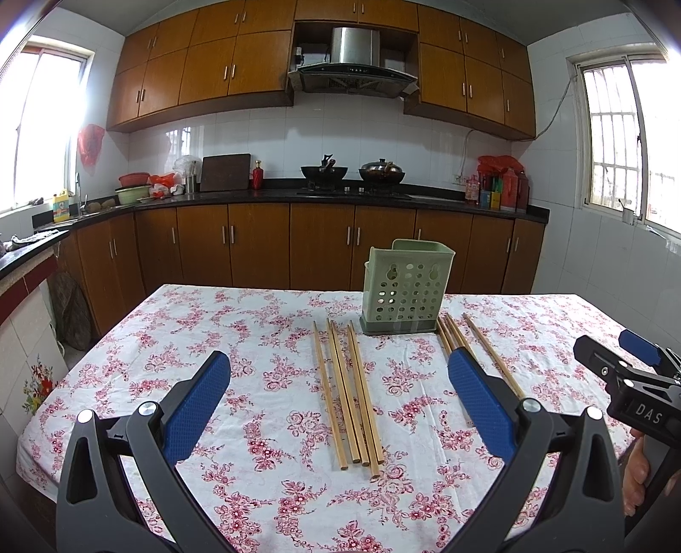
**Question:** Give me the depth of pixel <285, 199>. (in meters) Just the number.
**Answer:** 1.40

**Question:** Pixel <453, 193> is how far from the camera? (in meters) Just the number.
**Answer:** 1.98

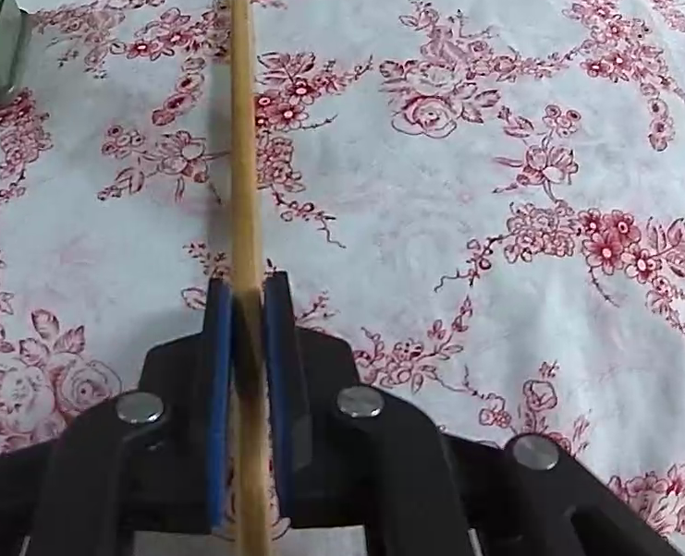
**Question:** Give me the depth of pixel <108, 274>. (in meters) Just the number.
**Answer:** 0.13

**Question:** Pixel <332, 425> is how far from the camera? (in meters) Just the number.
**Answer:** 0.08

